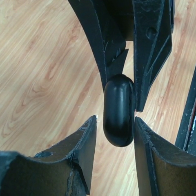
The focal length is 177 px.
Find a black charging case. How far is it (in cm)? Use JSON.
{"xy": [118, 110], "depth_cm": 15.1}
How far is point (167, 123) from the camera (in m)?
0.470
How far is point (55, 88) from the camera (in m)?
0.427
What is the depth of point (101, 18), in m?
0.143
